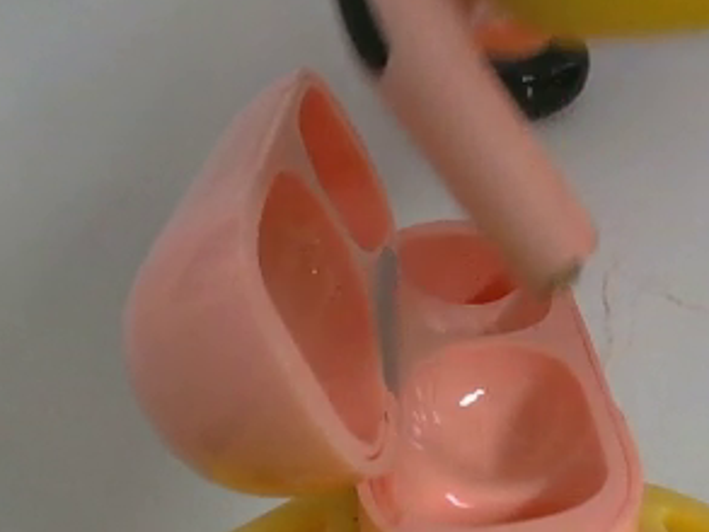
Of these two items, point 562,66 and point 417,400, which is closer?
point 417,400

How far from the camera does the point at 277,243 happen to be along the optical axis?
7.9 centimetres

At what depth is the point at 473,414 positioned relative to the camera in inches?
3.07

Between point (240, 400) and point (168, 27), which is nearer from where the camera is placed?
point (240, 400)

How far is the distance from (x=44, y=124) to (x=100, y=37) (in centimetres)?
4.4

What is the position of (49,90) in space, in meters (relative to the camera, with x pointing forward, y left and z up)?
(0.283, 0.087, 0.051)

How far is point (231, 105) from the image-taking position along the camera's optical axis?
28.6 cm

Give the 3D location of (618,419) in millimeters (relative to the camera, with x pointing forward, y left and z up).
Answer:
(75, -21, -12)

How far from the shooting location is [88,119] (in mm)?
277

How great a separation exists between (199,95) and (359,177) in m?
0.193

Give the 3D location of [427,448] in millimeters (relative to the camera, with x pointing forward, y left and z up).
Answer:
(75, -6, -14)

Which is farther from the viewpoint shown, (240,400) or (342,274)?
(342,274)

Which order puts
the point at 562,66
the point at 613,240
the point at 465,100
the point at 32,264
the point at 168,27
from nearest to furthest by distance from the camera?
the point at 465,100
the point at 32,264
the point at 613,240
the point at 562,66
the point at 168,27

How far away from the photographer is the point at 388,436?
0.240 feet

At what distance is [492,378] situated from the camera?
0.080m

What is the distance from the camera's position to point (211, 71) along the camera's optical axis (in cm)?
29.7

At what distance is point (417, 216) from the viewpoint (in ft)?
0.856

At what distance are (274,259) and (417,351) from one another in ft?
0.049

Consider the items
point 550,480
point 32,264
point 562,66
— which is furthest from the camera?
point 562,66

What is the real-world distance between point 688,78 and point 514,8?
0.292 m

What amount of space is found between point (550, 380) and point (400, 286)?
0.020 meters

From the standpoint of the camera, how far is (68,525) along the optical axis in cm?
19.6

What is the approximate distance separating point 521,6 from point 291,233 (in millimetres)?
36
